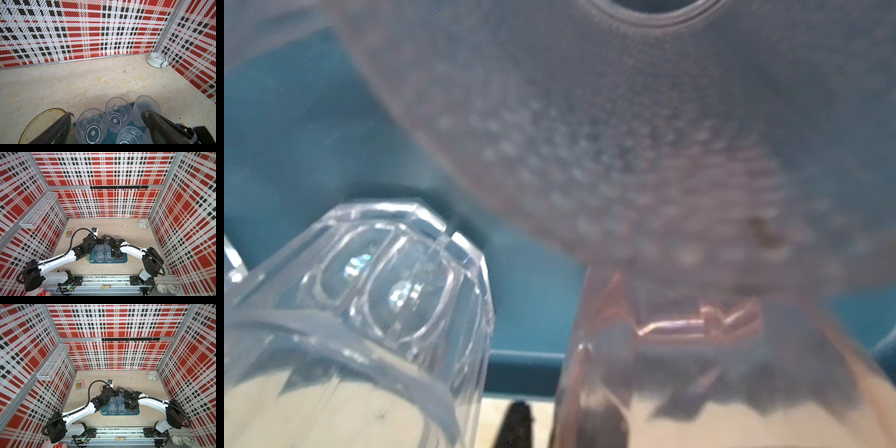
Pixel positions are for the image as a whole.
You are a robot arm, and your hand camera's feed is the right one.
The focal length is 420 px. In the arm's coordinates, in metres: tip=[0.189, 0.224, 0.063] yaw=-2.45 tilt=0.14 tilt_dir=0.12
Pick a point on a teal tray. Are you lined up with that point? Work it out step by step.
Teal tray: pixel (526, 334)
Spot straight below the gripper: (566, 291)
Gap right in the picture ≈ -0.015 m
Gap up in the picture ≈ -0.020 m
Picture right, in the arm's axes = (cos(yaw), sin(yaw)) = (cos(-2.45), sin(-2.45)) = (-0.770, -0.638)
Picture up, in the arm's axes = (-sin(yaw), cos(yaw)) = (0.638, -0.770)
Move = gap right × picture right + gap up × picture up = -0.015 × (-0.770, -0.638) + (-0.020) × (0.638, -0.770) = (-0.001, 0.025) m
Goal = tip + move = (0.189, 0.224) + (-0.001, 0.025) = (0.188, 0.249) m
Distance to move = √((-0.001)² + 0.025²) = 0.025 m
Lined up (within 0.02 m)? 0.025 ≥ 0.02, so no
